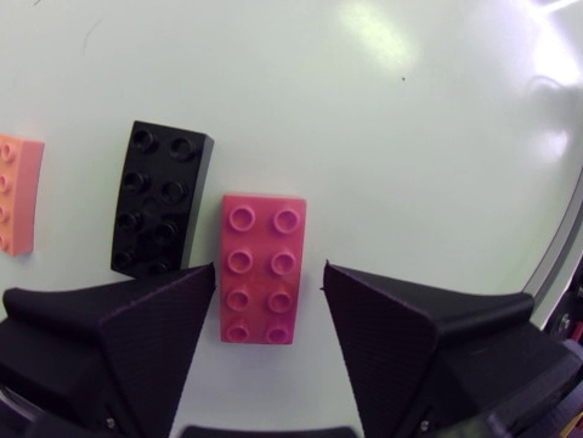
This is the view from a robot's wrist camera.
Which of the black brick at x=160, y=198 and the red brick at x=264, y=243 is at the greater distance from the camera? The red brick
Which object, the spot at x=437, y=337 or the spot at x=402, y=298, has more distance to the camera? The spot at x=402, y=298
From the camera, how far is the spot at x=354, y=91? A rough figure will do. 12 cm
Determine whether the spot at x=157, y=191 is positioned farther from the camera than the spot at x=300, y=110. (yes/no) No
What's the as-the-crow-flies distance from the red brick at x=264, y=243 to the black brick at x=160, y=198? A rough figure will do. 5 cm
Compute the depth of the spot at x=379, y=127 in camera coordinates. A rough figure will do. 12 cm
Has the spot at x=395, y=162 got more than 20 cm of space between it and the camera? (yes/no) No
